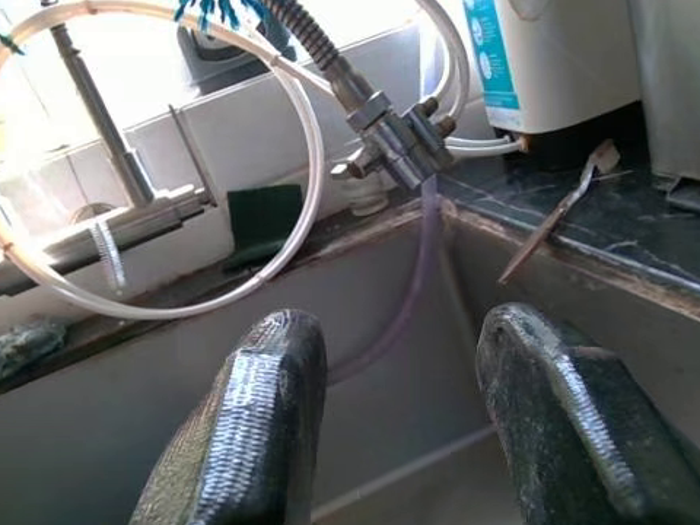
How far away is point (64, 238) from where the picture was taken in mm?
413

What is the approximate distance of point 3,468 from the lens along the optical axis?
0.424 meters

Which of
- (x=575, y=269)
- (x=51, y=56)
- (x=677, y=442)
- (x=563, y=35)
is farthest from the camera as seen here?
(x=51, y=56)

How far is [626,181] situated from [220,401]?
330mm

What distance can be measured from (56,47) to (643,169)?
1.265 feet

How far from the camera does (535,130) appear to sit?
0.390m

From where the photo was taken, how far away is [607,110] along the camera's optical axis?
37.2 cm

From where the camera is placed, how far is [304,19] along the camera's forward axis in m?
0.300

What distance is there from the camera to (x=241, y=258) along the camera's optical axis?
45.3cm

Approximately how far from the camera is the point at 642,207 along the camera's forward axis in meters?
0.301

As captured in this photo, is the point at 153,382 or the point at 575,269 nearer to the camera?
the point at 575,269

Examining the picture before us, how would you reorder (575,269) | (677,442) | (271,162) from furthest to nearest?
(271,162), (575,269), (677,442)

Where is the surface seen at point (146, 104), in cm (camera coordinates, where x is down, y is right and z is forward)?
(-11.6, -15.0, 43.6)

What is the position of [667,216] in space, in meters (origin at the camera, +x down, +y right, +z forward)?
(-0.023, 0.157, 0.284)

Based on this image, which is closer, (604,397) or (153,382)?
(604,397)

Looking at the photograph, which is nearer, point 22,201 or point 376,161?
point 376,161

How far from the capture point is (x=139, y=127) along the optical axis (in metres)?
0.431

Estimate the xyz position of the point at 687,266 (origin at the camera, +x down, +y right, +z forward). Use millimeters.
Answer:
(2, 140, 237)

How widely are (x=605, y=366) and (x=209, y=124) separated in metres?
0.430

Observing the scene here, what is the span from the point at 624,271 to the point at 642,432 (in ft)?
0.709

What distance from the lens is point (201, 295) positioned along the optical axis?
0.435m

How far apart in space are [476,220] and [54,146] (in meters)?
0.303

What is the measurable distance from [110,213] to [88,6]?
135 mm
